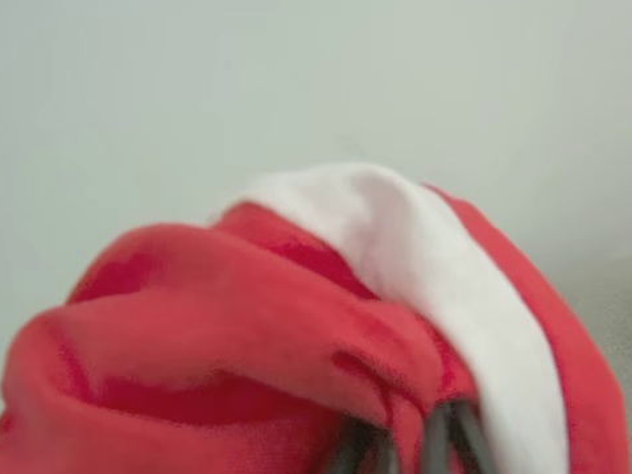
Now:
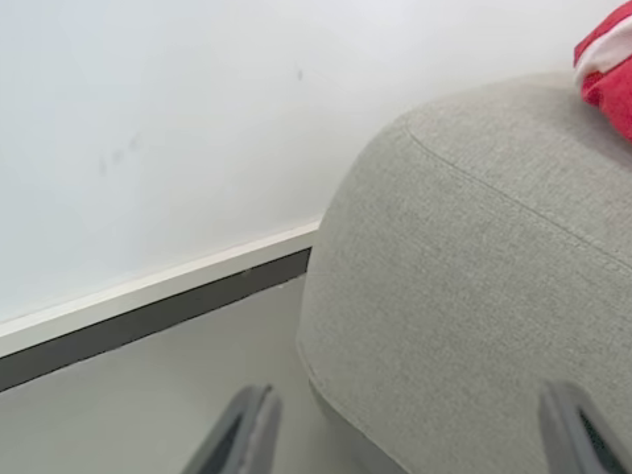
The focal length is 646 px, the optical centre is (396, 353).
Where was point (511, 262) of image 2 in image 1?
hidden
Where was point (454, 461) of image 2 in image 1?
out of view
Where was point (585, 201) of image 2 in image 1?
hidden
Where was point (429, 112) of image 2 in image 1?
hidden
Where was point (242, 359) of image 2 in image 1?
hidden
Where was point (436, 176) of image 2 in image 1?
hidden
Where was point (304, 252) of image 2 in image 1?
hidden
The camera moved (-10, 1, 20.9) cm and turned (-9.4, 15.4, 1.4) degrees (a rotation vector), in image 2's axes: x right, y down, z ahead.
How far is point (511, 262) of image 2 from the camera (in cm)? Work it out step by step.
Match in image 1: hidden, so can't triangulate
Depth by eye: about 37.7 cm
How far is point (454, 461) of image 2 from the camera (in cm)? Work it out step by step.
Match in image 1: out of view, so can't triangulate
Depth by eye: about 44.7 cm
